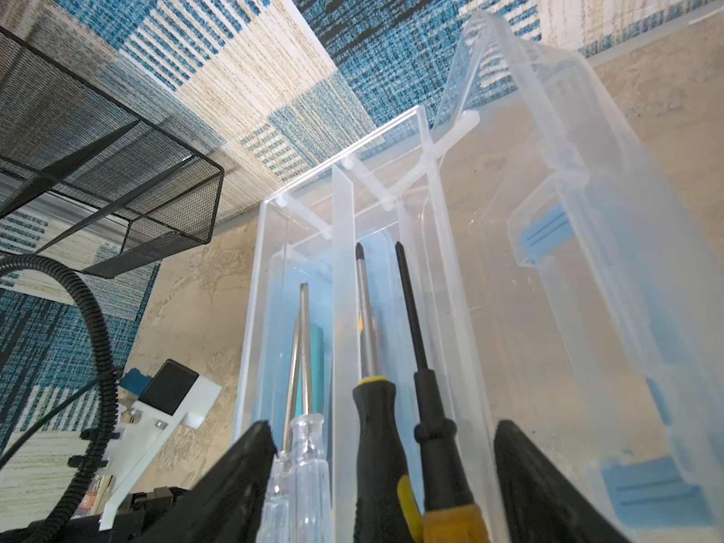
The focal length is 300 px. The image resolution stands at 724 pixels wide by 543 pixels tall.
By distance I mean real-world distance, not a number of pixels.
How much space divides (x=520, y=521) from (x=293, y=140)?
477 mm

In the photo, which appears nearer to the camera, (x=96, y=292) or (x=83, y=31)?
(x=83, y=31)

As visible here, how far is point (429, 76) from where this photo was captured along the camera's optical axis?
1.170 ft

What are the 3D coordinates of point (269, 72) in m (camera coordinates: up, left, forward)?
(0.227, 0.111, 0.378)

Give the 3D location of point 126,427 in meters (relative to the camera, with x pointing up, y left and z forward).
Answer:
(-0.098, 0.157, 0.218)

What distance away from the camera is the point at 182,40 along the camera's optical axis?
35.8 cm

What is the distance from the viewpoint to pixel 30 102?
1.479ft

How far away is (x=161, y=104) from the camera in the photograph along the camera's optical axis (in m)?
0.436

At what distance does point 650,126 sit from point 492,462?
0.299 meters

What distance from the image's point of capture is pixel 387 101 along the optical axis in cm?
39.0

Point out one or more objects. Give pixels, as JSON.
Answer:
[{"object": "clear tray", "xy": [343, 282]}]

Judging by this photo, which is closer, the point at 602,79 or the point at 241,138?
the point at 602,79

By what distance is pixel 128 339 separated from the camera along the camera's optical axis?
2.363ft

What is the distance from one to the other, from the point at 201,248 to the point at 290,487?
0.597 m

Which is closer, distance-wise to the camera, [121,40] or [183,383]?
[183,383]

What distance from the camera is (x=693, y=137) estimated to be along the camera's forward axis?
0.217m

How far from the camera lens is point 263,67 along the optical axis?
1.224ft

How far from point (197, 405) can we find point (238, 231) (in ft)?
1.295
